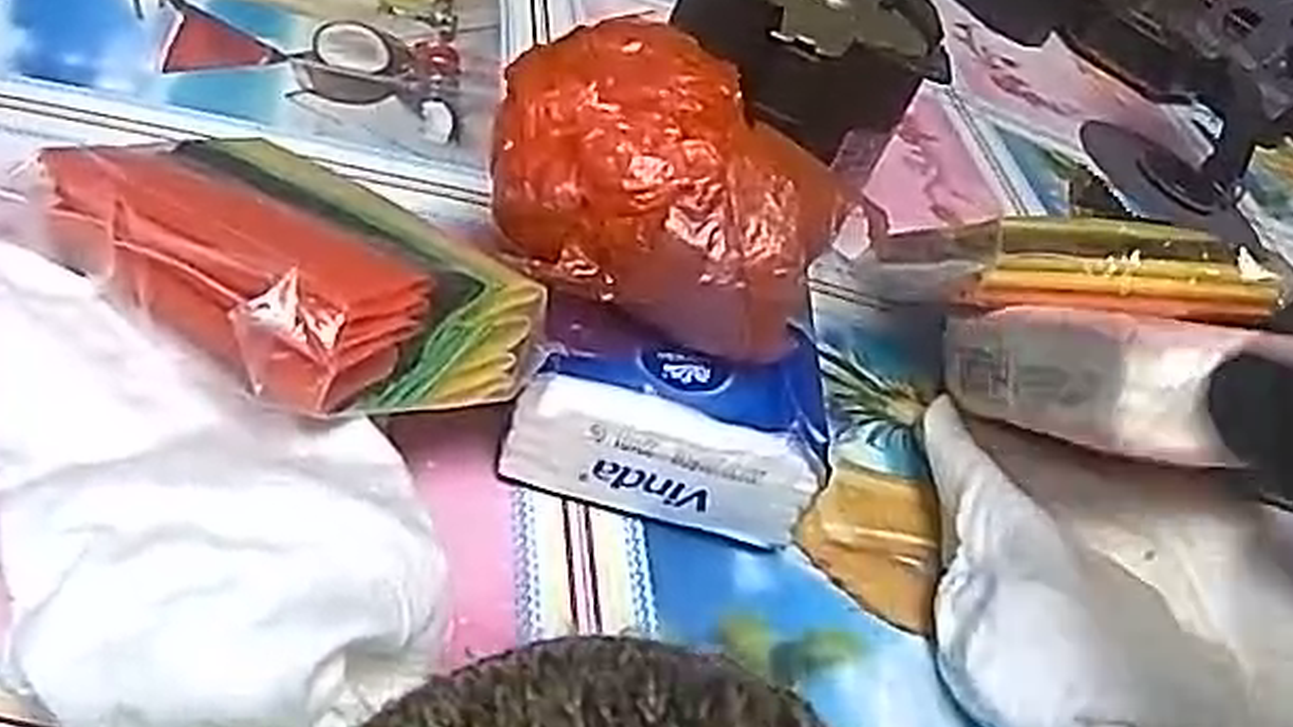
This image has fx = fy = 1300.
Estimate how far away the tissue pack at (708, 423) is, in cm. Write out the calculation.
Actual size ≈ 5.0 cm
Edge pixels: (533, 380), (826, 453)
Size in pixels = sqrt((826 - 533)^2 + (453 - 380)^2) = 302 px
Distance = focal length * actual size / size in pixels = 1300 * 5.0 / 302 = 21.5 cm
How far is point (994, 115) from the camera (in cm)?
42.6
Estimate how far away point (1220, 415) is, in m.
0.170
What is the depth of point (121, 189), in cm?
19.6
